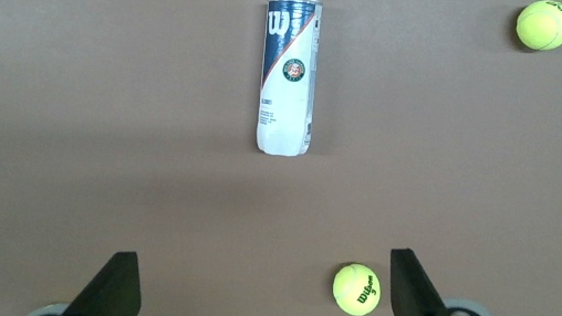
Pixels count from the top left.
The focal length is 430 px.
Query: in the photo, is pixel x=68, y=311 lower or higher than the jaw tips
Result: Lower.
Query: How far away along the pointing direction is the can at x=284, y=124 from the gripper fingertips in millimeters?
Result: 404 millimeters.
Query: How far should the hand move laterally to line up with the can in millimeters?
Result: 3 millimeters to the right.
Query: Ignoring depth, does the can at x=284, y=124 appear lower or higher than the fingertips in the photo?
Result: Higher.
